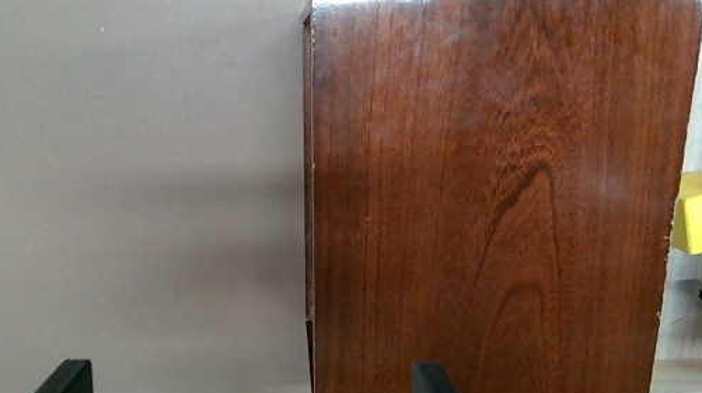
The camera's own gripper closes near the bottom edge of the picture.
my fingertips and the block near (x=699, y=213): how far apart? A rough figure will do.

425 millimetres.

